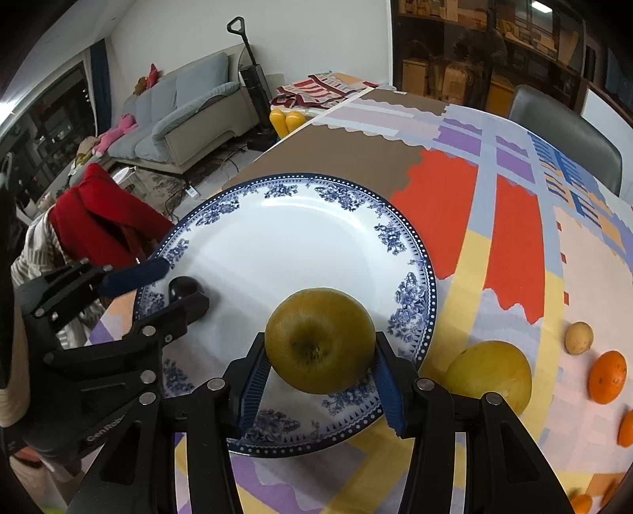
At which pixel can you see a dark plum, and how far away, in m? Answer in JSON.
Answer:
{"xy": [183, 288], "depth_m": 0.140}

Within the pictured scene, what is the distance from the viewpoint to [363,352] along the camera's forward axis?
0.307 feet

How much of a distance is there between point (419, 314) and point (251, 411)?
0.330ft

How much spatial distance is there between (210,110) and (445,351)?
181.6cm

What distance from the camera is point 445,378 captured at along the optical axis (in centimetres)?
10.1

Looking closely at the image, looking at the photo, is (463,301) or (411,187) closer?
(463,301)

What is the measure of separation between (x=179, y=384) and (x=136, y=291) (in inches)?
4.16

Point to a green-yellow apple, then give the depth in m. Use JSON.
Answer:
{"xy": [319, 340], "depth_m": 0.090}

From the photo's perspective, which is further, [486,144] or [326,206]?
[486,144]

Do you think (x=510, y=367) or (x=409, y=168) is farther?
(x=409, y=168)

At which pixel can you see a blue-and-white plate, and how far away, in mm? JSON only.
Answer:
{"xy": [301, 237], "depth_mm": 180}

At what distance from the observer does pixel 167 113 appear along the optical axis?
1727 millimetres

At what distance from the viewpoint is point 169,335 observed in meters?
0.110

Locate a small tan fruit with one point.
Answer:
(579,337)

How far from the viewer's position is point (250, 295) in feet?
0.518

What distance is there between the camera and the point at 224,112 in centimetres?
137.7

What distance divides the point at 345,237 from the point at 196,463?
16.1 centimetres

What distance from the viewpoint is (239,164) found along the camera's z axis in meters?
1.603

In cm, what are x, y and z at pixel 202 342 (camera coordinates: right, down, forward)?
(-7.6, 4.6, 14.1)

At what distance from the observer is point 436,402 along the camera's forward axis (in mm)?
63

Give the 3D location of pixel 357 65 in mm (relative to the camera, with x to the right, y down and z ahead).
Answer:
(218, -1225, 1042)
